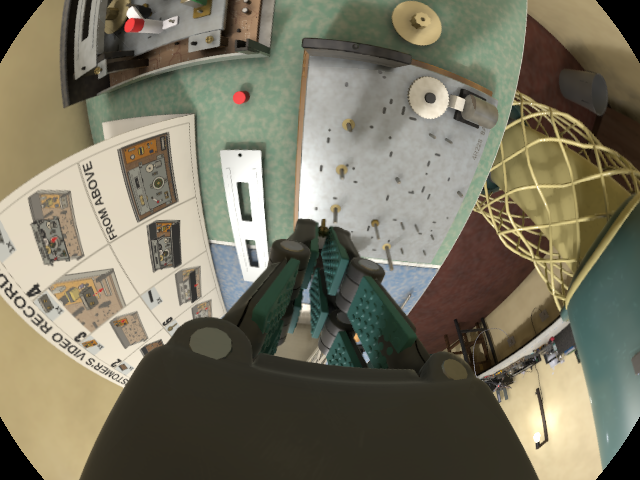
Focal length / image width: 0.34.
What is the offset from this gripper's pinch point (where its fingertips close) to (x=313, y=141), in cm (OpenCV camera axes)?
(-0.2, -10.8, 5.9)

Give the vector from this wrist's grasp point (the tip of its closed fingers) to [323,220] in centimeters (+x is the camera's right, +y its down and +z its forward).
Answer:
(0.6, -3.1, 1.2)

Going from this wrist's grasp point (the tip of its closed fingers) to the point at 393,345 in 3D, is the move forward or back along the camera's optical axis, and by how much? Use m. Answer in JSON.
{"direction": "back", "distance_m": 0.070}

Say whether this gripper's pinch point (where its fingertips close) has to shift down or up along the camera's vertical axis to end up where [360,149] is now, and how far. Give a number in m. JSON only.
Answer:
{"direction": "up", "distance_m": 0.102}

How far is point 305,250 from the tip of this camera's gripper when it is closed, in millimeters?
44

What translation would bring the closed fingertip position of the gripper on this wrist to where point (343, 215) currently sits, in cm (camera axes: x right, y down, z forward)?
(2.9, -4.5, 11.0)

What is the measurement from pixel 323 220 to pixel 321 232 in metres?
0.012

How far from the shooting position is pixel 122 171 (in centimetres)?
15.1

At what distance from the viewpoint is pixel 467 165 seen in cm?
18.4

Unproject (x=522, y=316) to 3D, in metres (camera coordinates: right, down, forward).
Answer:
(1.984, 0.750, 1.415)

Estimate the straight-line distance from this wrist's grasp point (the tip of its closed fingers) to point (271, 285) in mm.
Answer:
69

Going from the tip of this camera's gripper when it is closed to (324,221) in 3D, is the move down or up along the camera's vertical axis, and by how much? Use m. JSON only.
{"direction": "up", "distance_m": 0.030}

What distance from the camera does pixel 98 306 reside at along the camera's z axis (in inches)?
6.67

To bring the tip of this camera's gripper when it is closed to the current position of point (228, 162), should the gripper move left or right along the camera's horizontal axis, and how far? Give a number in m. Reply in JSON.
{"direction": "left", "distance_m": 0.101}

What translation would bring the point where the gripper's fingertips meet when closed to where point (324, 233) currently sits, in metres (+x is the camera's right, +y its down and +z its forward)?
(0.006, -0.022, 0.003)

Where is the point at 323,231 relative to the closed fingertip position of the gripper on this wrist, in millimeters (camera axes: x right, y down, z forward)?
(6, -24, 5)

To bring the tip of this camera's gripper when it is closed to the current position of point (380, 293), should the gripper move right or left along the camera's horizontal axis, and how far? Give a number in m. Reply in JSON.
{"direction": "right", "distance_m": 0.025}

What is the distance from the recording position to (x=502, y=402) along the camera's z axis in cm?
122.3
